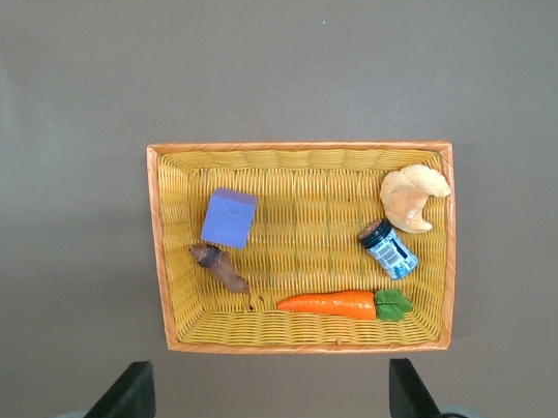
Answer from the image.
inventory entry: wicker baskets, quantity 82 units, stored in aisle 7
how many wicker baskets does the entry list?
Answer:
the entry lists 82 units.
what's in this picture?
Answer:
a woven basket on a grey surface holds a toy-like carrot, a croissant, a small jar, a blue-purple block and a little brown mouse-like figure.
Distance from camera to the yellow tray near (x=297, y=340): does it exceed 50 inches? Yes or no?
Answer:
No.
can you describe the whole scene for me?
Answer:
a rectangular wicker basket sits on a plain grey surface, seen from above, with a handful of small items spread out inside it. the croissant and a jar are on the right, a carrot with green leaves lies near the bottom, and a blue-purple block and a brown mouse-like figure are on the left. two dark gripper fingers poke in at the bottom edge of the view.
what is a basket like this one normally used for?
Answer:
it's normally used for holding or carrying things like bread, fruit or small household items.
